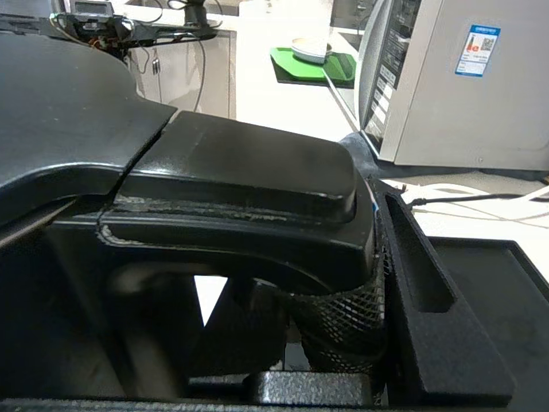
Let me know whether pixel (467,216) is farther from the camera than 100cm. Return a boolean. -> false
Report the depth value at pixel (41,18). A rough figure will do. -> 152cm
Next: depth of pixel (340,81) minus depth of pixel (506,330). A rough figure will do. -> 51cm
Which is closer to the camera if you compare pixel (425,358) and pixel (436,235)? -> pixel (425,358)
What distance is pixel (421,27) from the camera at? A rough figure will do. -> 48cm
